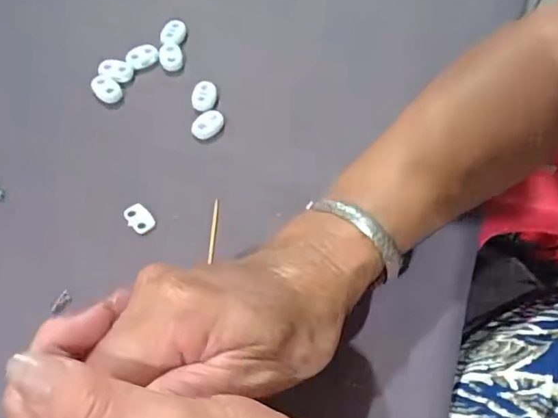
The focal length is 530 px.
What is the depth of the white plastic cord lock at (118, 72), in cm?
34.9
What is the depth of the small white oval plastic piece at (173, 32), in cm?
36.7
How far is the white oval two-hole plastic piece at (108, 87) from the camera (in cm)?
34.2
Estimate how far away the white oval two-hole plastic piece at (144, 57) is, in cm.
35.6
